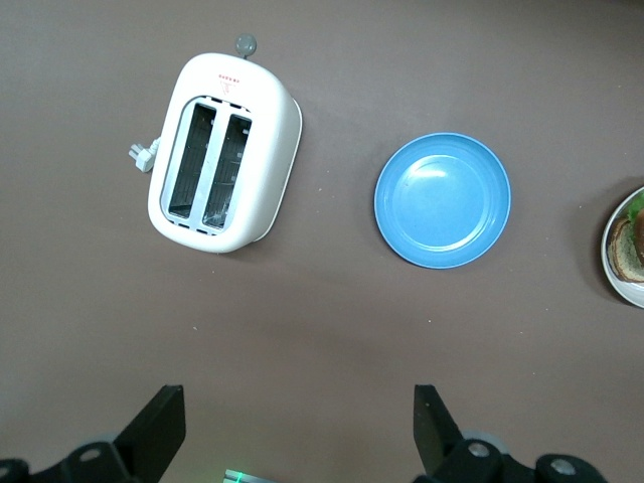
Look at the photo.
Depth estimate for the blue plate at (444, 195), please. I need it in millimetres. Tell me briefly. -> The z-distance from the camera to the blue plate at (444, 195) is 579 millimetres.
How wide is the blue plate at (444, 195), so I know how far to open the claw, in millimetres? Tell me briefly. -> The span of the blue plate at (444, 195) from edge to edge is 197 millimetres.
